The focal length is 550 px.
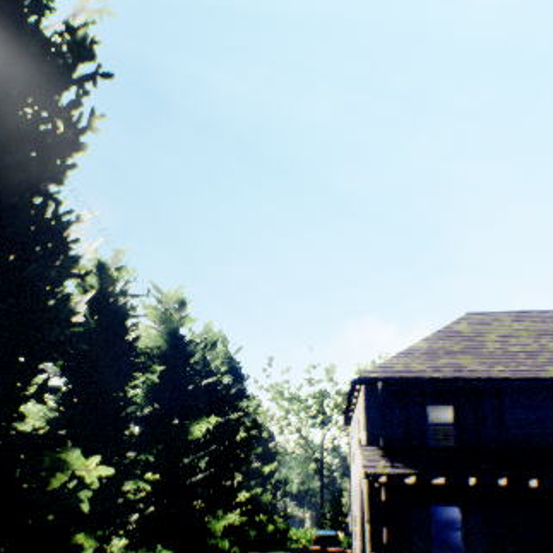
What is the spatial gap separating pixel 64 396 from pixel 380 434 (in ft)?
41.3

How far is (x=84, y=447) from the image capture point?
1069 cm

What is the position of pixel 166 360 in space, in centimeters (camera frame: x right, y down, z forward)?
(-350, 270, 1680)

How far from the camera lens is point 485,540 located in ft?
58.7

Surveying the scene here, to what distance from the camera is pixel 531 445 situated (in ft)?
62.8

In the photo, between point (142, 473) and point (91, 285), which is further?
point (142, 473)

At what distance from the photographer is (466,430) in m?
19.5

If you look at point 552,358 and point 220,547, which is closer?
point 220,547

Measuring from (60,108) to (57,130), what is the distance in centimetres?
31

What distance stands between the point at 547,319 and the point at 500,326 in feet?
7.11

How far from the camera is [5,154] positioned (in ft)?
21.8

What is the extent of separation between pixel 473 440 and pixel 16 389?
55.5 feet

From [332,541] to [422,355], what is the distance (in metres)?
23.0

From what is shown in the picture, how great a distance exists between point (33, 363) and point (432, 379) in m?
16.1

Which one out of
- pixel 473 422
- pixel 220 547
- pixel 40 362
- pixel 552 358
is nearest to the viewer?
pixel 40 362

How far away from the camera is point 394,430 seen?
1964cm

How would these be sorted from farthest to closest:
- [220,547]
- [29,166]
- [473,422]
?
1. [473,422]
2. [220,547]
3. [29,166]

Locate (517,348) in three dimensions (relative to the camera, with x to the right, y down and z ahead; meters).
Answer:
(9.16, 2.98, 22.32)

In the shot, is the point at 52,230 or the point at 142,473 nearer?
the point at 52,230

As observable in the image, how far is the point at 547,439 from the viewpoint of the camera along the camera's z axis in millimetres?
19207

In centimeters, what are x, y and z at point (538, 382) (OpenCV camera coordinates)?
(891, 384, 1988)

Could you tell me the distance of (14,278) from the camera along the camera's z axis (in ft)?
21.2

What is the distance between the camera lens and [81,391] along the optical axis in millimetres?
10736
